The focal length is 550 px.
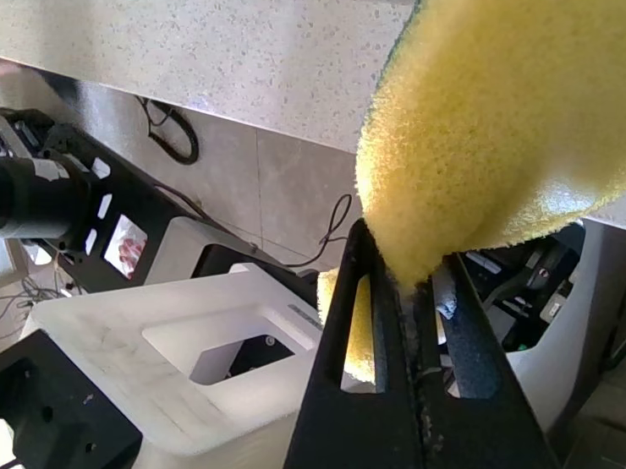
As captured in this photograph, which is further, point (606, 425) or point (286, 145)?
point (286, 145)

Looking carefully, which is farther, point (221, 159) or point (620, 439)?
point (221, 159)

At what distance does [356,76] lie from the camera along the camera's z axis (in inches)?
14.00

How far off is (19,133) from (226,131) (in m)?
1.063

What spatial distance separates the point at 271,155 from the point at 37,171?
3.906 feet

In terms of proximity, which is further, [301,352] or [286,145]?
[286,145]

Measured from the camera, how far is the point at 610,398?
48.78 inches

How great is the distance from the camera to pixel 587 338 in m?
0.985

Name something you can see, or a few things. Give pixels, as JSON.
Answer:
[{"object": "yellow sponge", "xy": [529, 100]}]

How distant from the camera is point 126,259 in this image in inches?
23.93

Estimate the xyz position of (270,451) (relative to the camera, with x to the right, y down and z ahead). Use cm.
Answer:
(-2.6, 13.3, 32.9)

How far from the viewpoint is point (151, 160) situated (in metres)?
2.136

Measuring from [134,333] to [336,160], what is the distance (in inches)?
50.64

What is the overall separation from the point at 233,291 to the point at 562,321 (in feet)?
2.545

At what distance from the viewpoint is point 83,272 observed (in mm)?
644

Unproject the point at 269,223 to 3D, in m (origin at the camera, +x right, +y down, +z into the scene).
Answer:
(-0.145, -0.035, 1.857)

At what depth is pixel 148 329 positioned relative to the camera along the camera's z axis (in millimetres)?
349

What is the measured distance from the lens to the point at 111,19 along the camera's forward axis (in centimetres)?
49.2
